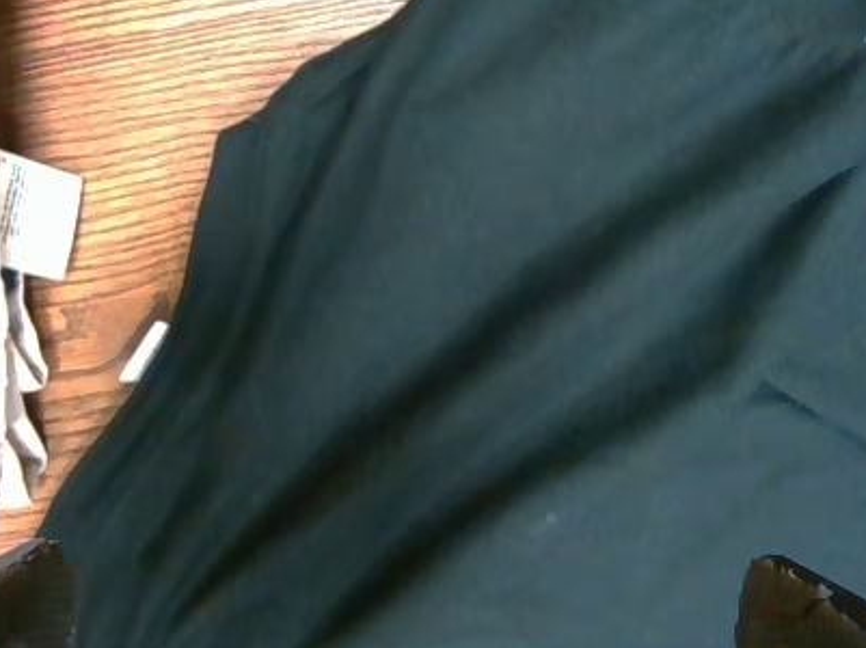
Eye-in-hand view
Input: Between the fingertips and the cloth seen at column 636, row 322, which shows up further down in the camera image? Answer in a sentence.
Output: In the camera image, the fingertips appear further down.
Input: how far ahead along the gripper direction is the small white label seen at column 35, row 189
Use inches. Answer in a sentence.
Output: The approach-axis offset between the TCP and the small white label seen at column 35, row 189 is 6.4 in.
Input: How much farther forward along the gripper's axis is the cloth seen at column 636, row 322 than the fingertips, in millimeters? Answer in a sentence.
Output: Moving straight along its axis, the tool tip reaches the level of the cloth seen at column 636, row 322 after 164 mm.
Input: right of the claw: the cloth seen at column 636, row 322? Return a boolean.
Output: True
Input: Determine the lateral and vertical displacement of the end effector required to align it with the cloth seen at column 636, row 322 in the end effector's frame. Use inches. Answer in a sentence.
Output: Aligning the claw with the cloth seen at column 636, row 322 in gripper coordinates takes 3.3 in right and 1.5 in down.
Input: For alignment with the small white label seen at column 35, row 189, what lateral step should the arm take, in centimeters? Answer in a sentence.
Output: The left/right gap between the gripper fingers and the small white label seen at column 35, row 189 measures 12.7 cm left.
